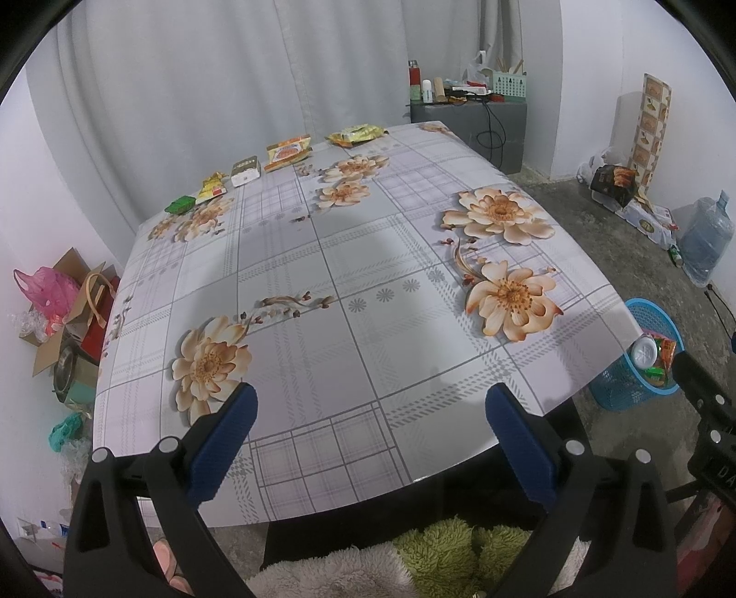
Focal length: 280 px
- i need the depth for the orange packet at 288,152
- Approximately 47.8 centimeters
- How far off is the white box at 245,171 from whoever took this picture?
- Approximately 44.6 centimeters
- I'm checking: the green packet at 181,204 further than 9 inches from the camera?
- Yep
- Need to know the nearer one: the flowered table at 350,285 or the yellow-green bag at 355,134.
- The flowered table
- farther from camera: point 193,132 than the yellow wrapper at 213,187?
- Yep
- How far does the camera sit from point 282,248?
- Approximately 30.7 centimeters
